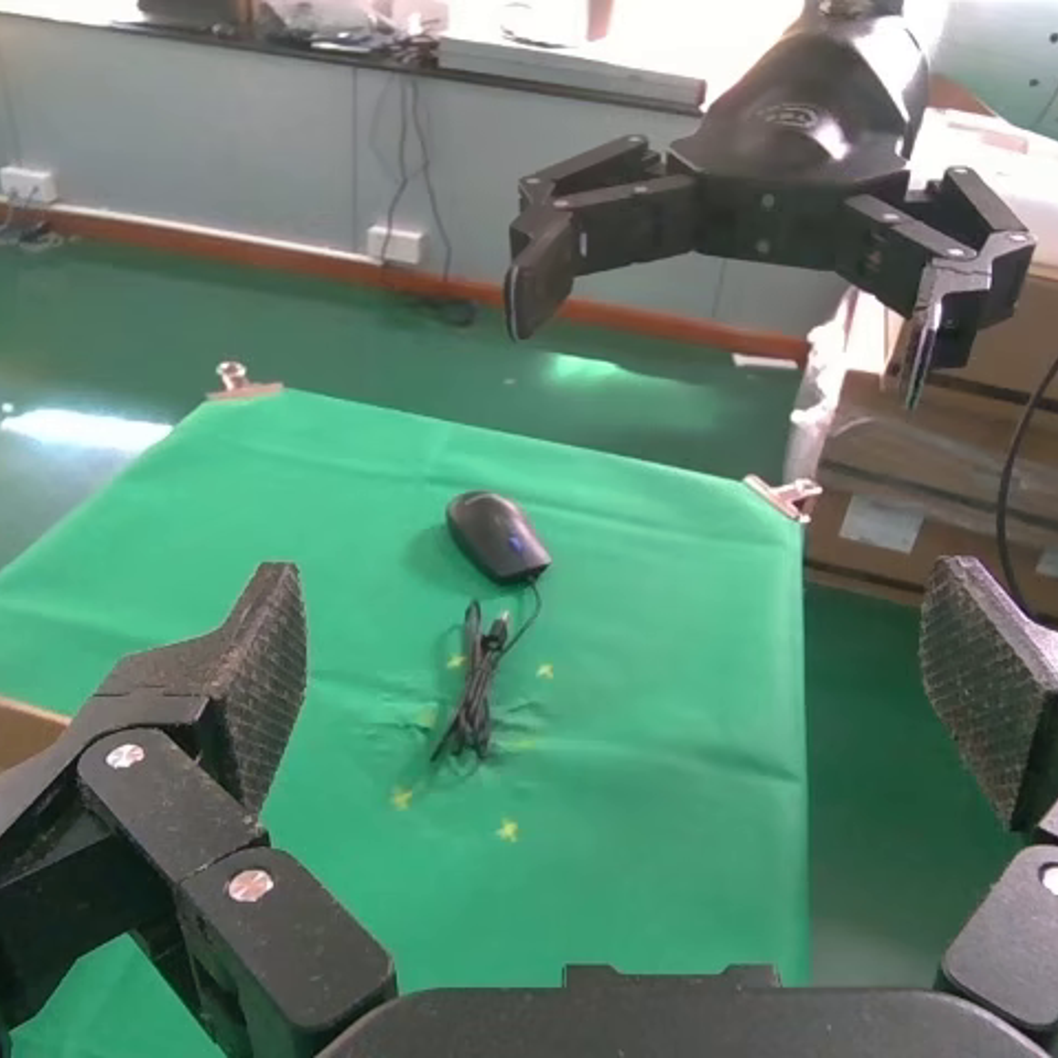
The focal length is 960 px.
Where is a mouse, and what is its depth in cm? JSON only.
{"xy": [501, 536], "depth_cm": 76.1}
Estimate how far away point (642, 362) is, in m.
2.858
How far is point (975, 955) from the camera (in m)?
0.077
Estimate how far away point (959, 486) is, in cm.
182.2
